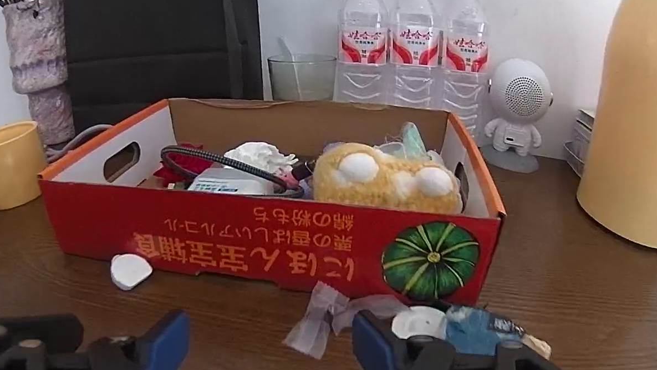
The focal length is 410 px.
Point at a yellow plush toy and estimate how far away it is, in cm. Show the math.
Pixel: (387, 179)
Endpoints: (314, 169), (459, 184)
Apparent size = sqrt((459 - 314)**2 + (184 - 169)**2) = 146 px
Actual size ~ 9.7 cm
Depth = focal length * actual size / apparent size = 410 * 9.7 / 146 = 27.2 cm
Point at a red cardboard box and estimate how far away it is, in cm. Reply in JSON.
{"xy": [270, 248], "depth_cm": 25.4}
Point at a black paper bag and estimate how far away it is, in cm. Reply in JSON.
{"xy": [159, 4], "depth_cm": 42.5}
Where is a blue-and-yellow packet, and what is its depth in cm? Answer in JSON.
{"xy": [487, 334], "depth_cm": 18.8}
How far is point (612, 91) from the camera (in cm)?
28.1
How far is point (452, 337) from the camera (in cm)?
19.4
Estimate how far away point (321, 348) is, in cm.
22.3
